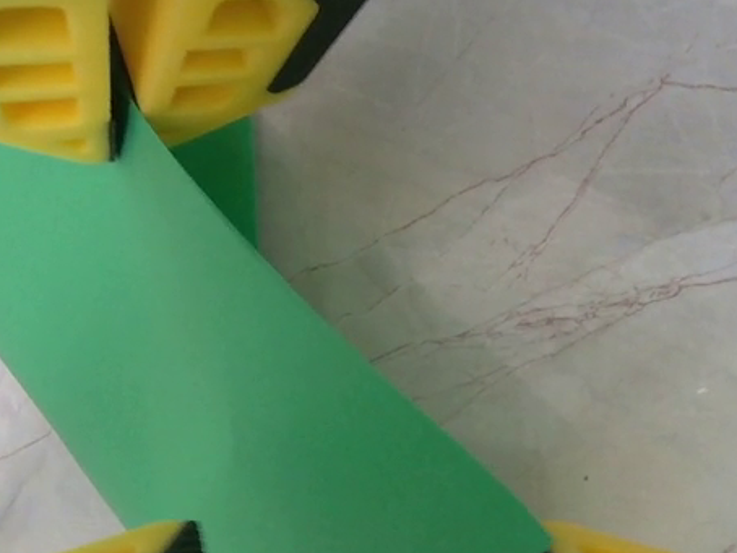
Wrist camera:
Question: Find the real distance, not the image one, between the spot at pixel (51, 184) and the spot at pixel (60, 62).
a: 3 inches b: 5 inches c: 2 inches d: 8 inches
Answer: c

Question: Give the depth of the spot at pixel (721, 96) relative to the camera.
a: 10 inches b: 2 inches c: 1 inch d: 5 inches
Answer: d

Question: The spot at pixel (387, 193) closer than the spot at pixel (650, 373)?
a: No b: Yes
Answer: a

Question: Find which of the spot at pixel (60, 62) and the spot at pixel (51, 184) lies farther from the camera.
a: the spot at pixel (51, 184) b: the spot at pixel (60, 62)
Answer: a

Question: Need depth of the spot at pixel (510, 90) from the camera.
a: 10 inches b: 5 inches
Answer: b

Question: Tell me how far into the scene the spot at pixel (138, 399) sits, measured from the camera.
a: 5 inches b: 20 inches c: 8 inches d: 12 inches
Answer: a

